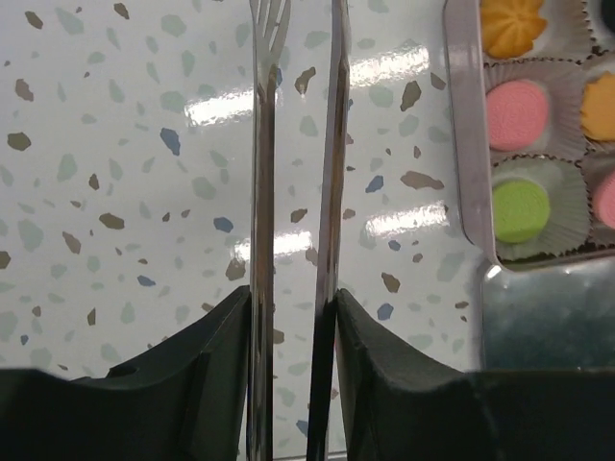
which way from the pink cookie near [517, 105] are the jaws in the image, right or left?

left

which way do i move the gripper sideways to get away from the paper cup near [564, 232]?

left

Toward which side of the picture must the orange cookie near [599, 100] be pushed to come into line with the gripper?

left

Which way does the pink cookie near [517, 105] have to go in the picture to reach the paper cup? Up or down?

down

